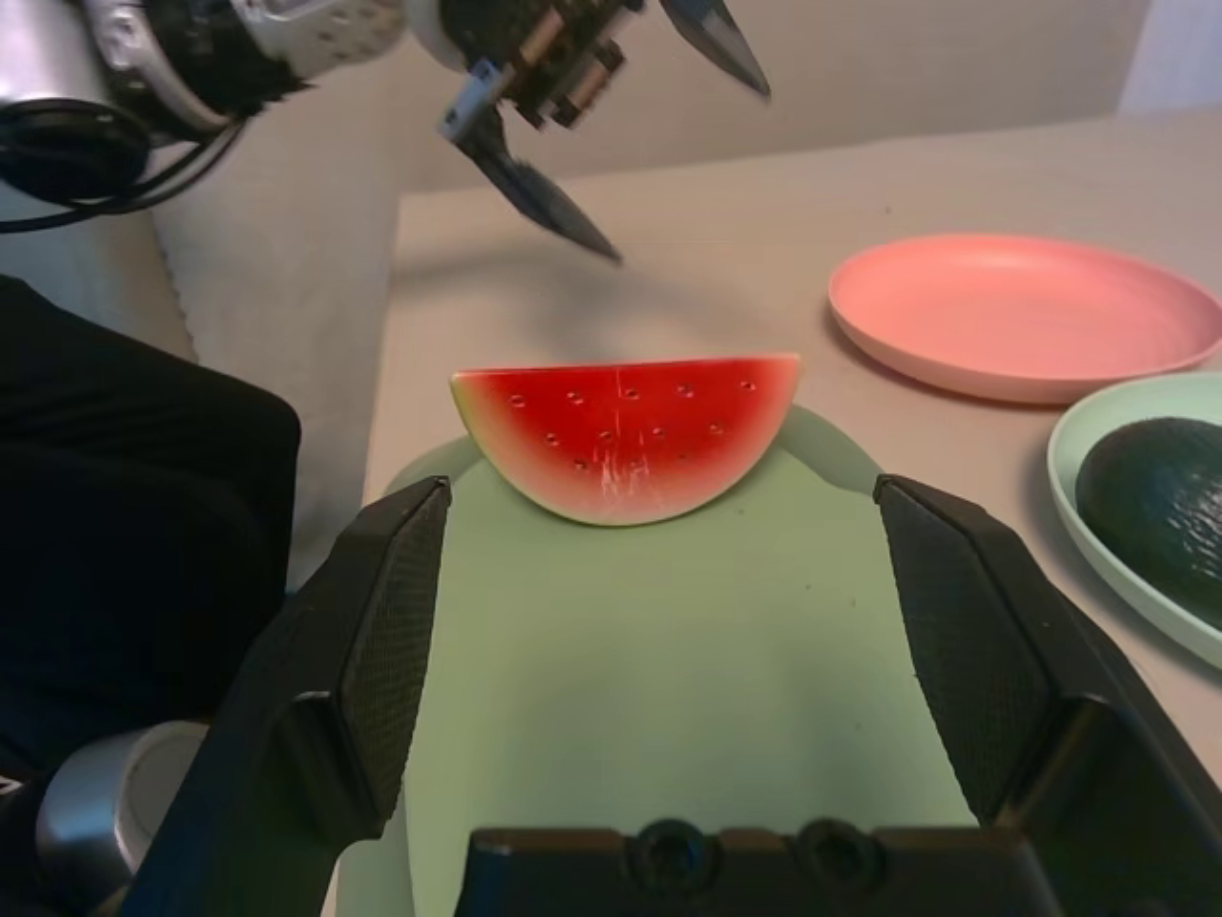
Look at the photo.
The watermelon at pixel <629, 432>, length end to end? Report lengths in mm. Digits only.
118
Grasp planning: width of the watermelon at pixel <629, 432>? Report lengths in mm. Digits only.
64
